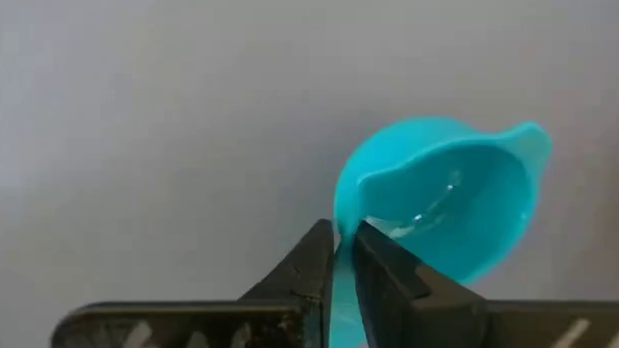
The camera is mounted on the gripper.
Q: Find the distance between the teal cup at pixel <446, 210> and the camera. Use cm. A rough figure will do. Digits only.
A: 13
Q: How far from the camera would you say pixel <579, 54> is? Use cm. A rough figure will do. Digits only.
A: 14
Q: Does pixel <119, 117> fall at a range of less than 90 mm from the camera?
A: nope
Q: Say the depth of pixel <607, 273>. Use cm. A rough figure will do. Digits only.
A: 16
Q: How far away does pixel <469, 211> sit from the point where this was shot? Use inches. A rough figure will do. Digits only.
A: 5
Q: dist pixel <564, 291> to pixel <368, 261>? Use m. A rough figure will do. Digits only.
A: 0.14
